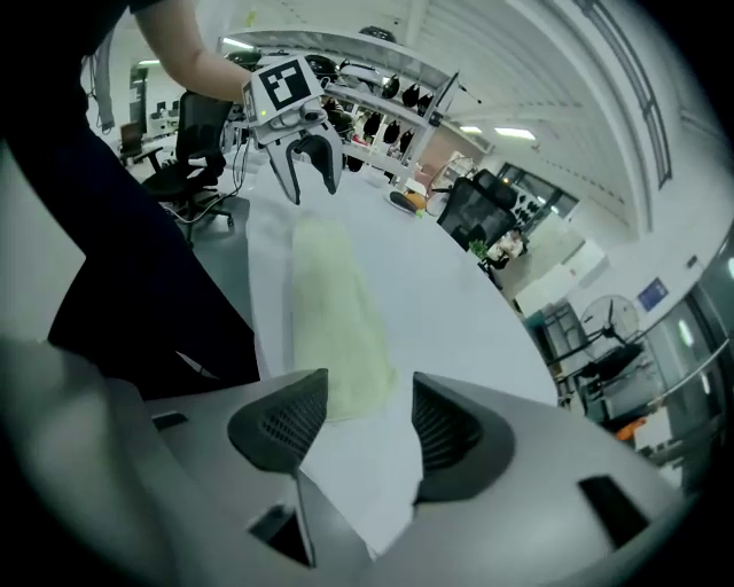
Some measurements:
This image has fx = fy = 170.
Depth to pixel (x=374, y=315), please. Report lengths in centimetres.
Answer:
The depth is 26.6 cm.
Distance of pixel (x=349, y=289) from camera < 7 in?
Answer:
no
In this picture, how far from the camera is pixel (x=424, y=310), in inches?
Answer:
12.5 in, roughly.
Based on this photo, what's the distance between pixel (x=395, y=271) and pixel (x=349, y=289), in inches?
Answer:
It's about 4.9 in.
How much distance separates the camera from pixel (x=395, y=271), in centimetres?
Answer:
The camera is 35.7 cm from pixel (x=395, y=271).
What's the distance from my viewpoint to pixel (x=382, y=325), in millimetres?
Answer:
About 262 mm from the camera.
